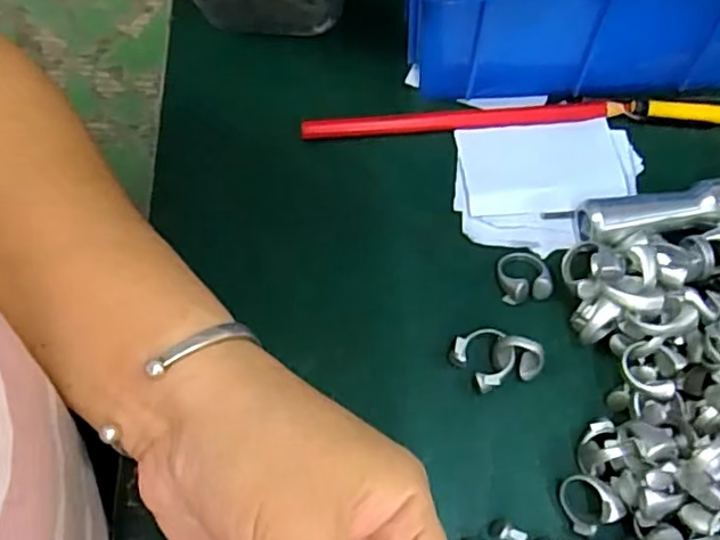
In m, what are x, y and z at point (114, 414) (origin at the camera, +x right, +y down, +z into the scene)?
(-0.078, 0.046, 0.215)

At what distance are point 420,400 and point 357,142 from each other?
137mm

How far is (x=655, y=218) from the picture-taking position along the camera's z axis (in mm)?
308

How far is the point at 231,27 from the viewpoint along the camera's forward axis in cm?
37.6

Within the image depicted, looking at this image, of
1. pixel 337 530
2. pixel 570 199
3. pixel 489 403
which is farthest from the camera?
pixel 570 199

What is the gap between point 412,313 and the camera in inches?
12.20

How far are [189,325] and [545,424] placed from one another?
0.16 m

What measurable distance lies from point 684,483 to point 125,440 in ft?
0.62

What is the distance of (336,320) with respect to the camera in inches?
12.26

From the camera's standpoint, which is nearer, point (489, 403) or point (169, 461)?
point (169, 461)

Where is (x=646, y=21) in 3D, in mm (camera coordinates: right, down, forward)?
(128, -111, 306)

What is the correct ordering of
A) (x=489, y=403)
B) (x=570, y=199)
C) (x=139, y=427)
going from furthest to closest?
(x=570, y=199)
(x=489, y=403)
(x=139, y=427)

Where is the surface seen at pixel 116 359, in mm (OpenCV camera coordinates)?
(-75, 28, 211)

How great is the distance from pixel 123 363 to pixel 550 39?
0.23 metres

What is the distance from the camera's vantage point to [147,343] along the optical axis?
0.21m

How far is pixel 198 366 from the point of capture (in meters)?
0.20

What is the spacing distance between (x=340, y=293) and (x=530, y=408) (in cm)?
9.9

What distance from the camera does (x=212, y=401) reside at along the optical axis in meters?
0.20

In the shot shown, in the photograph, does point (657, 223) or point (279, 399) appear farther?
point (657, 223)

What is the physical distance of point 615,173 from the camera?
33.3 centimetres

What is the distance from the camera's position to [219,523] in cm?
18.4

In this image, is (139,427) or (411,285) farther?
(411,285)
